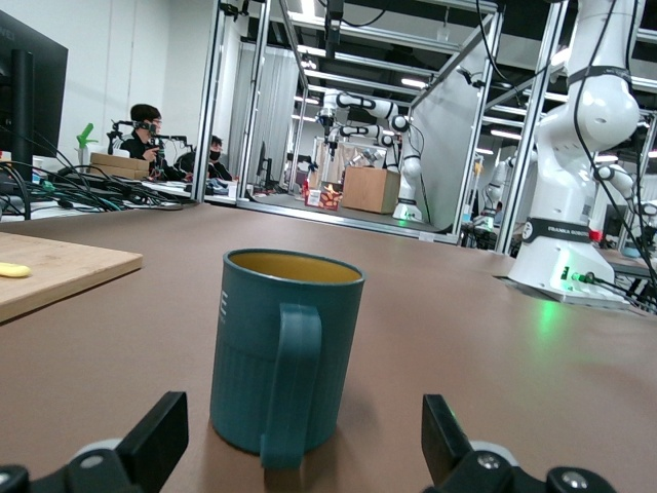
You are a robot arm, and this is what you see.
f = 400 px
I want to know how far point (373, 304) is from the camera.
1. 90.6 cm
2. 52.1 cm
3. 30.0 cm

2

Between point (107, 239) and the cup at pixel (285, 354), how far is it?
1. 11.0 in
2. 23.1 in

2

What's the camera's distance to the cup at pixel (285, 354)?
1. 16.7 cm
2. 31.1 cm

1

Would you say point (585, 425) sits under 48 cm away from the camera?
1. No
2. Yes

2

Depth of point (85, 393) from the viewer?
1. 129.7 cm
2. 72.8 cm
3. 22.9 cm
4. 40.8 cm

3

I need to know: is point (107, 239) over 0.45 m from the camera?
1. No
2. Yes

2

